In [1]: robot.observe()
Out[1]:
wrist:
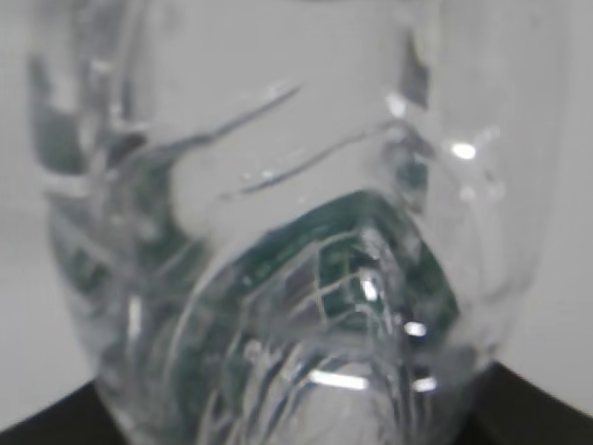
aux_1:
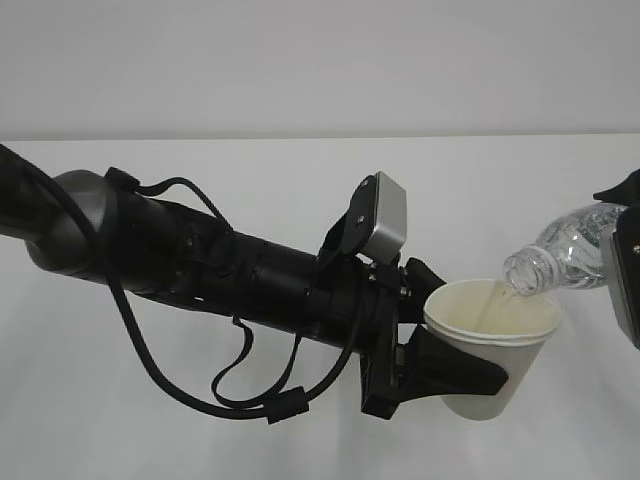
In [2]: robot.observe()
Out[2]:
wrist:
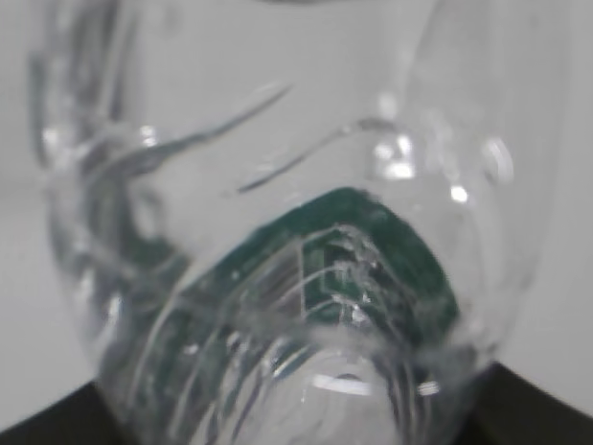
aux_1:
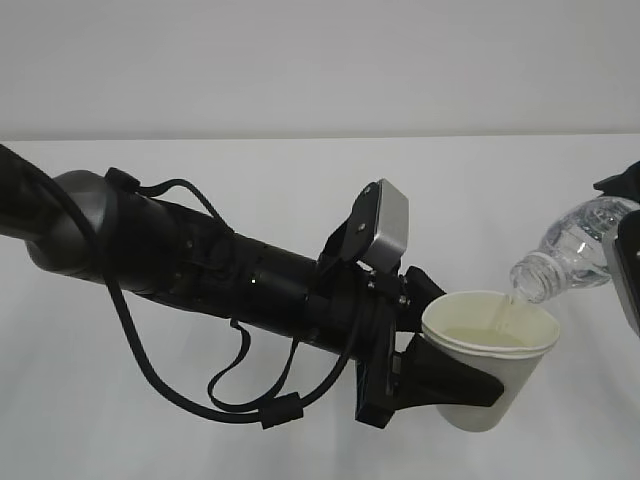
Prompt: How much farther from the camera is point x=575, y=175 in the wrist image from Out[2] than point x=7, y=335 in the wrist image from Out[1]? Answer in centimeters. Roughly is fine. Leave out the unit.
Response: 11

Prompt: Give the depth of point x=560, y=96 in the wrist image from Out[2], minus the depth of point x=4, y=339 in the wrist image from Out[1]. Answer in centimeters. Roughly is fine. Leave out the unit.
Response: 13

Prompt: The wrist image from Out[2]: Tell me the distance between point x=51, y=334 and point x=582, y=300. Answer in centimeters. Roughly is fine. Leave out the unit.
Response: 39

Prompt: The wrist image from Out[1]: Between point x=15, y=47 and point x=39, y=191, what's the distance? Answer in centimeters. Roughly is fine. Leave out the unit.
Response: 7

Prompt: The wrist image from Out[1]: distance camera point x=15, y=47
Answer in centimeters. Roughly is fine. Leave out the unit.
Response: 23

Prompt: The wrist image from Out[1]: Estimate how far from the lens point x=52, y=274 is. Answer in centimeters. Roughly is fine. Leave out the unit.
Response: 28

